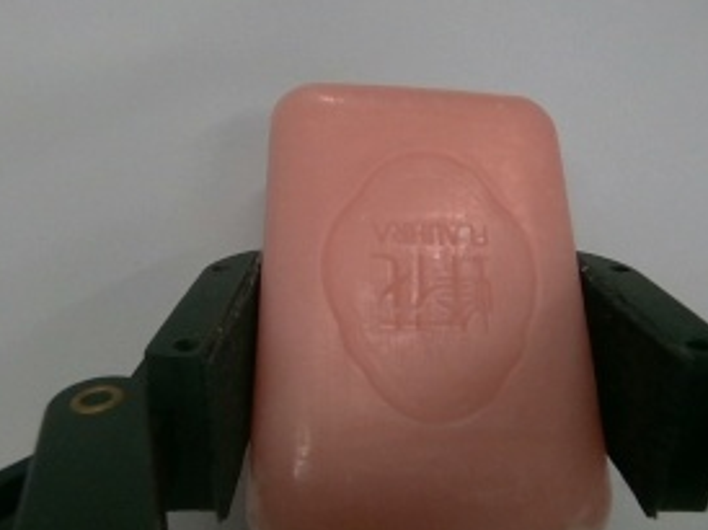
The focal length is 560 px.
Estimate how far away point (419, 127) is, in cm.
8.9
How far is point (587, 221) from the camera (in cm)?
12.9
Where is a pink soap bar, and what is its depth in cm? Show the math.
Location: (427, 327)
Opposite edges: (262, 320), (582, 320)
Span in the image = 582 - 262 = 320 px
Actual span: about 4.7 cm
Distance = focal length * actual span / span in the image = 560 * 4.7 / 320 = 8.2 cm
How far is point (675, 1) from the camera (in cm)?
16.1
